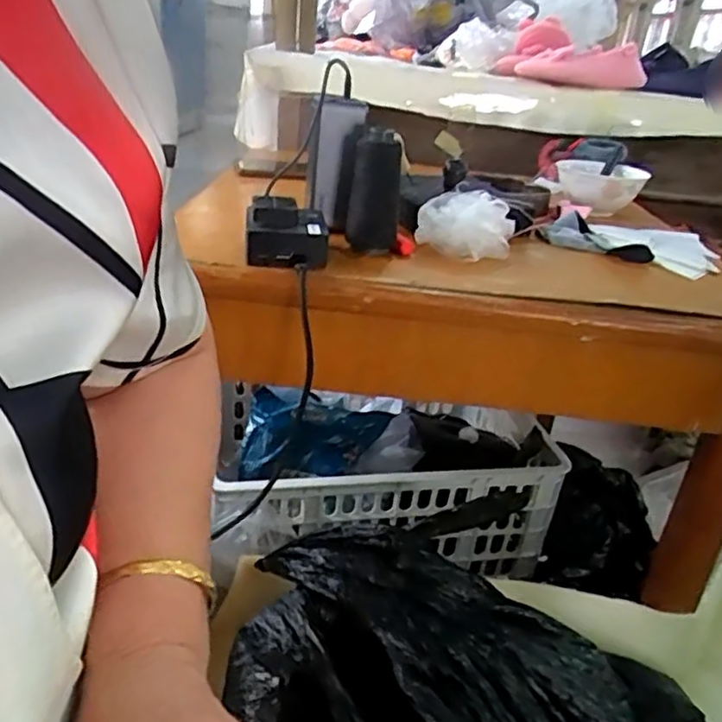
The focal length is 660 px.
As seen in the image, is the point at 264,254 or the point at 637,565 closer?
the point at 264,254

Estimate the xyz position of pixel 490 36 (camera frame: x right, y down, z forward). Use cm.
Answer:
(23.6, -58.9, 120.0)

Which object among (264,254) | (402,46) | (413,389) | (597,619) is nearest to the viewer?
(264,254)

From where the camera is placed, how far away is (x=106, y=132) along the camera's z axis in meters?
0.21

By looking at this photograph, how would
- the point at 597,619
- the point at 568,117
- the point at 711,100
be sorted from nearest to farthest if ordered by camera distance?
the point at 597,619, the point at 568,117, the point at 711,100

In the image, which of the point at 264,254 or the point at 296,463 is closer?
the point at 264,254

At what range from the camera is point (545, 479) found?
0.88m

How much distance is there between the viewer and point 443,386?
24.26 inches

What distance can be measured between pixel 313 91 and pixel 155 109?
0.95 m

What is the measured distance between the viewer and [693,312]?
575 millimetres

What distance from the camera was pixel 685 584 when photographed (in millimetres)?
743

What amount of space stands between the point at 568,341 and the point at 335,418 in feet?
1.24

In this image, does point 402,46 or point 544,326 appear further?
point 402,46

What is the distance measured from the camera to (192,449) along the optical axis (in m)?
0.35

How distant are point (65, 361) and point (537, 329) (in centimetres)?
44.3

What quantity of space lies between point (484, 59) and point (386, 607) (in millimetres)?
1007

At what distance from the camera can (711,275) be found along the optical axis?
2.251 feet

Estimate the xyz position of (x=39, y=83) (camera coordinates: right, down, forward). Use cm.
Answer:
(-9.5, -8.2, 19.5)

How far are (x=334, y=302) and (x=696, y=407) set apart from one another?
1.127 ft

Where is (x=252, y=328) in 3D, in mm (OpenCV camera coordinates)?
(-101, -30, 613)

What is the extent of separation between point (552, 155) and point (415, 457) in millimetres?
523

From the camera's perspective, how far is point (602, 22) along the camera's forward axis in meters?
1.71

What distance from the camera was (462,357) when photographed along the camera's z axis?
0.60m
